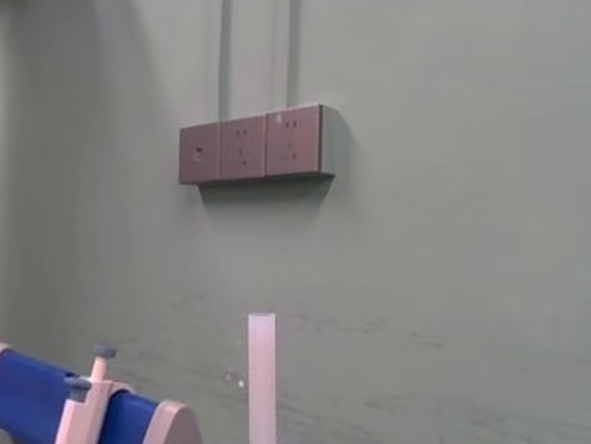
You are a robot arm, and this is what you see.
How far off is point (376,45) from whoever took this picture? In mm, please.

The camera is 791 millimetres from point (376,45).

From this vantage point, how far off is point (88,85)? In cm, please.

Roughly 118.0 centimetres from the viewpoint.

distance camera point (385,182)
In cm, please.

The camera is 77.2 centimetres from point (385,182).

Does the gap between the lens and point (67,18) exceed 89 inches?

No

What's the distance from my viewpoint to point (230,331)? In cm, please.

Its depth is about 90.9 centimetres.

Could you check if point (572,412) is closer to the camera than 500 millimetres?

No

